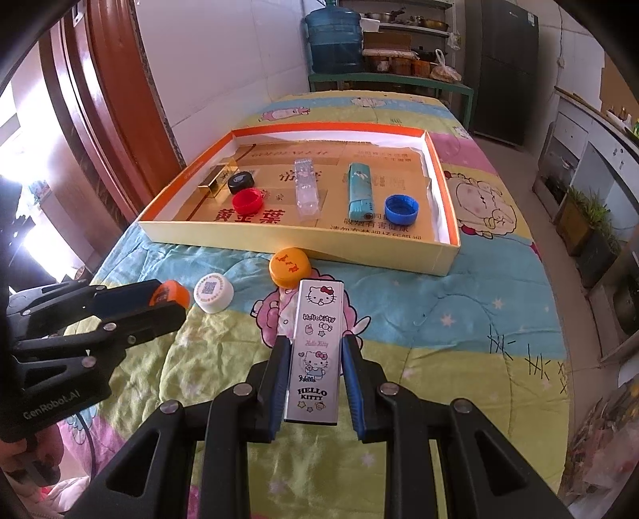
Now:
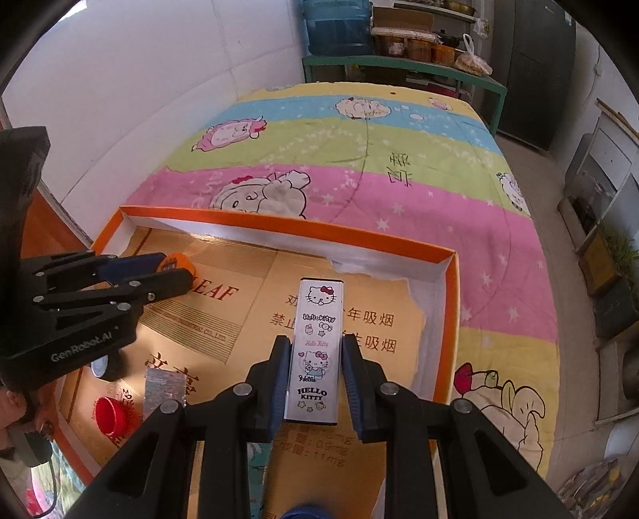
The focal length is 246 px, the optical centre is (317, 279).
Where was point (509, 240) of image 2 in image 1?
[459, 145]
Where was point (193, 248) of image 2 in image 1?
[295, 145]
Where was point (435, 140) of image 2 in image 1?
[414, 114]
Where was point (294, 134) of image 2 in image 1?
[331, 112]
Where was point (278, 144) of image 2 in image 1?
[324, 116]
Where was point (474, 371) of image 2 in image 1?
[451, 173]
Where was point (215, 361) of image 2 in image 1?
[328, 167]
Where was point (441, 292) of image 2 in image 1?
[424, 144]
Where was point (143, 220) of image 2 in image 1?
[251, 138]
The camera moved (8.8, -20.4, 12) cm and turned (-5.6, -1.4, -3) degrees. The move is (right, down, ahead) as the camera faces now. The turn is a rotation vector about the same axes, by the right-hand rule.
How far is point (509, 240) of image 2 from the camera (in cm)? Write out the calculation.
Match in image 1: (459, 145)
Lens distortion: too large to triangulate
Depth: about 16.2 cm
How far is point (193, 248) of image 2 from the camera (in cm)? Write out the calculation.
Match in image 1: (295, 145)
Lens distortion: too large to triangulate
Depth: about 18.1 cm
